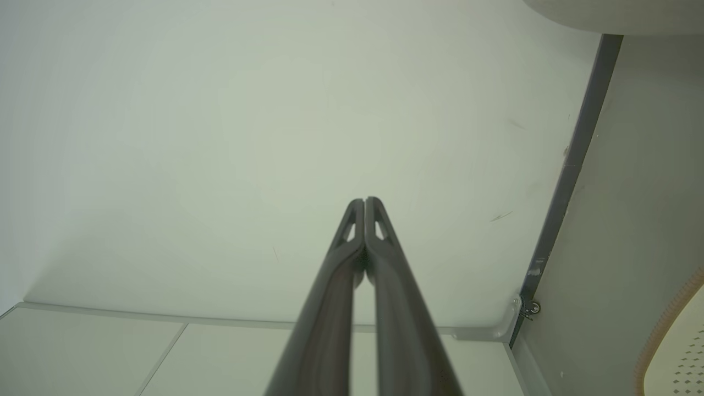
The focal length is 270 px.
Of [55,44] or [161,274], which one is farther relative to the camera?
[161,274]

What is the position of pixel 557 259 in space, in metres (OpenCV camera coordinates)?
(0.643, 0.125, 0.831)

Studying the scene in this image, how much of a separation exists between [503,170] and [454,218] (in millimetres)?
187

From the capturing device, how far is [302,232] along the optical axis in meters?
0.870

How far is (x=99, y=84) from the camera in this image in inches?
25.49

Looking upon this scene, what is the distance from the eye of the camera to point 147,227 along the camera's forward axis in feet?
2.875

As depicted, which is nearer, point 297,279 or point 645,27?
point 645,27

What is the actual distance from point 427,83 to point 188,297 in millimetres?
1103

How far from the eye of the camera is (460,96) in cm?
64.7

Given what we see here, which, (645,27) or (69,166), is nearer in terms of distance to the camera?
(645,27)

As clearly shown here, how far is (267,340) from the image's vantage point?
3.328 feet

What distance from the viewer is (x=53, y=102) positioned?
0.673 meters

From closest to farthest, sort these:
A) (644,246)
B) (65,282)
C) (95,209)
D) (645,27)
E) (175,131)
(645,27)
(644,246)
(175,131)
(95,209)
(65,282)

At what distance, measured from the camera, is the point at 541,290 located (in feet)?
3.018

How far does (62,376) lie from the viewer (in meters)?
0.852

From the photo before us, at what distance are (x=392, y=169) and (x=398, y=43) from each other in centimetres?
29.8

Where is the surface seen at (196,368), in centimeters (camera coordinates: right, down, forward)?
(-53.1, 51.1, 91.3)

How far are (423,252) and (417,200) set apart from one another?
0.654 feet

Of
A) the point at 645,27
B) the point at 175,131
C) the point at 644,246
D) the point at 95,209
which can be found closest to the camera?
the point at 645,27

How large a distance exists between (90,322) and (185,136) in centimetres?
94.6

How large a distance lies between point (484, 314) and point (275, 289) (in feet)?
2.651

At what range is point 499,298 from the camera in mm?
1004

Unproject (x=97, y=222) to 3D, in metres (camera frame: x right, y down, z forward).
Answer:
(-0.842, 0.011, 0.875)
